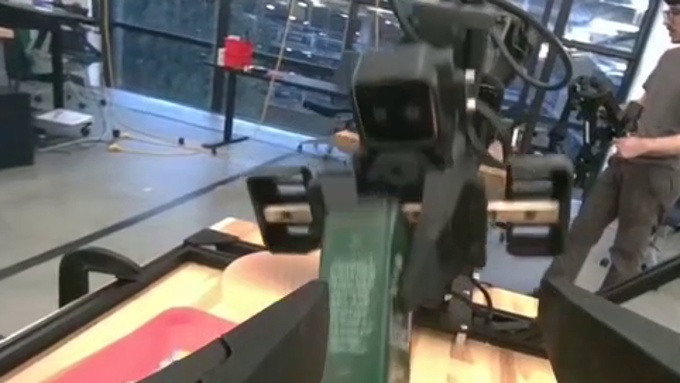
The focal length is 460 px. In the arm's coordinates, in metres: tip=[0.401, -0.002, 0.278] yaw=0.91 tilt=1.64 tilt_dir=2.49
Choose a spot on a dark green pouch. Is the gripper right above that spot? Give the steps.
Dark green pouch: at (363, 308)
Spot straight below the gripper: below the image
Gap right in the image ≈ -0.017 m
Gap up in the image ≈ 0.051 m
Image right, in the arm's axes = (cos(yaw), sin(yaw)) = (cos(0.91), sin(0.91)) = (0.614, 0.790)
Image up, in the arm's axes = (-sin(yaw), cos(yaw)) = (-0.790, 0.614)
Move = gap right × image right + gap up × image up = -0.017 × (0.614, 0.790) + 0.051 × (-0.790, 0.614) = (-0.051, 0.018) m
Goal = tip + move = (0.401, -0.002) + (-0.051, 0.018) = (0.350, 0.016) m
Length of the move = √((-0.051)² + 0.018²) = 0.054 m
Lined up (within 0.02 m)? 0.054 ≥ 0.02, so no
